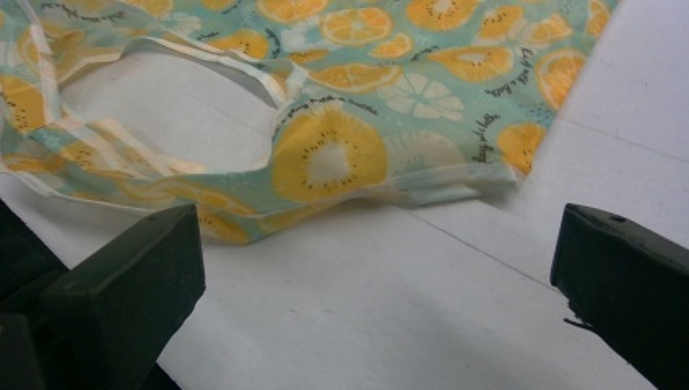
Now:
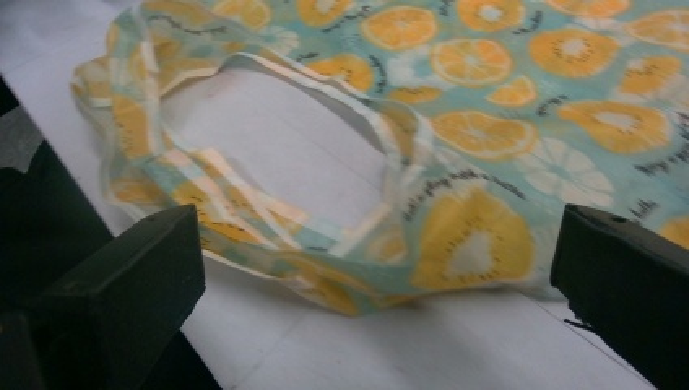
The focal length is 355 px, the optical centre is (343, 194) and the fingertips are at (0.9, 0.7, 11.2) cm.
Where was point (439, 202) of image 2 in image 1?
[296, 119]
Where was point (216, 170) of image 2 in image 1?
[113, 135]
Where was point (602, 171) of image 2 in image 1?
[457, 96]
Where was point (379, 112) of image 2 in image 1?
[270, 73]
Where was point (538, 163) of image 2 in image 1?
[399, 92]
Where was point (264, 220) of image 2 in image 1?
[159, 172]
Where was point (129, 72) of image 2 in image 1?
[18, 54]
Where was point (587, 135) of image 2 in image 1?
[446, 70]
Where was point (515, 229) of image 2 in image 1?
[369, 139]
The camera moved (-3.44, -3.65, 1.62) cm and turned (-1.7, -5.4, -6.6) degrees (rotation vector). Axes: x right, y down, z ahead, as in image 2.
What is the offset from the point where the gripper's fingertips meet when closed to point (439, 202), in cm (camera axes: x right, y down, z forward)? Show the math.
Same point in image 1: (296, 119)
Lens distortion: small
Without the rotation = (296, 119) rotated by (1.7, 5.4, 6.6) degrees = (339, 105)
Parallax in x = 339 - 439 = -100 px
Pixels from centre = 339 - 343 = -4 px
Depth = (focal length * move right - pixels from centre * move ahead) / parallax = (355 * (-3.44) - (-4) * 1.62) / (-100) = (-1221.2 - (-6.48)) / (-100) = -1214.72 / (-100) = 12.1 cm
Right of the camera = (x - centre x) * depth / focal length = (439 - 343) * 12.1 / 355 = 3.3 cm
Down from the camera = (y - centre y) * depth / focal length = (202 - 194) * 12.1 / 355 = 0.3 cm
From the fingertips = (right, down, depth) - fingertips = (3.3, 0.3, 12.1) - (0.9, 0.7, 11.2) = (2.4, -0.4, 0.9) cm
Between the fingers? maybe
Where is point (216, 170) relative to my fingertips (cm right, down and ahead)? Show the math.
Same point in image 1: (113, 135)
Lens distortion: small
Without the rotation = (113, 135) rotated by (1.7, 5.4, 6.6) degrees = (165, 105)
Parallax in y = 105 - 170 = -65 px
Pixels from centre = 105 - 194 = -89 px
Depth = (focal length * move down - pixels from centre * move ahead) / parallax = (355 * (-3.65) - (-89) * 1.62) / (-65) = (-1295.75 - (-144.18)) / (-65) = -1151.57 / (-65) = 17.7 cm
Right of the camera = (x - centre x) * depth / focal length = (216 - 343) * 17.7 / 355 = -6.3 cm
Down from the camera = (y - centre y) * depth / focal length = (170 - 194) * 17.7 / 355 = -1.2 cm
From the fingertips = (right, down, depth) - fingertips = (-6.3, -1.2, 17.7) - (0.9, 0.7, 11.2) = (-7.2, -1.9, 6.5) cm
Between the fingers? no
